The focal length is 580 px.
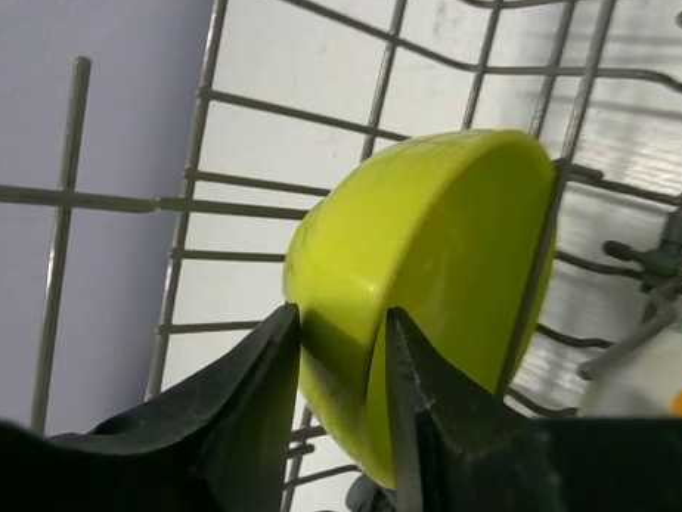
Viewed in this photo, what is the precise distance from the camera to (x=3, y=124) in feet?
1.592

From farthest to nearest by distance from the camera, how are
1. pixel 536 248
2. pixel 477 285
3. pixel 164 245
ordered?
1. pixel 164 245
2. pixel 477 285
3. pixel 536 248

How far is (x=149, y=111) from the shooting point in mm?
553

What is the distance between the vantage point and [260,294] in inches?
18.07

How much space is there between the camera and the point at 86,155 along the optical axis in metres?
0.532

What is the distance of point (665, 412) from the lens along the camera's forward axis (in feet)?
0.409

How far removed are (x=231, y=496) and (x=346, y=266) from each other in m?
0.073

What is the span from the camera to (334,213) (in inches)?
6.10

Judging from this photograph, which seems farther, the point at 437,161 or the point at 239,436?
the point at 437,161

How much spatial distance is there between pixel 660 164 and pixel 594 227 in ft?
0.122

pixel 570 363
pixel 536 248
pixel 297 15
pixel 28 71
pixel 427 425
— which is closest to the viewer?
pixel 427 425

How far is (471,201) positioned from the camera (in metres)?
0.201

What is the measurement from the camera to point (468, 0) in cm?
26.6

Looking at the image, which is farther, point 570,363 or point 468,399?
point 570,363

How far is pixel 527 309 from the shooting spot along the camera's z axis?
7.85 inches

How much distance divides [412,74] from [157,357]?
0.738 feet

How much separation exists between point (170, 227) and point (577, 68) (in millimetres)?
468

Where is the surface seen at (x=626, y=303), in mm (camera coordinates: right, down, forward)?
(119, 20, 237)

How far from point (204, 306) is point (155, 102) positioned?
20.0 cm

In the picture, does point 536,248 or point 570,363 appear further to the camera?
point 570,363

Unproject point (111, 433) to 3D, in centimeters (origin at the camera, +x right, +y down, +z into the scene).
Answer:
(-2.9, 2.2, 7.3)

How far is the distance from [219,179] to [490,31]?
142 mm

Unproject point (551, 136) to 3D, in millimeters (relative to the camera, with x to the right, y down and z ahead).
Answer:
(99, -57, 270)
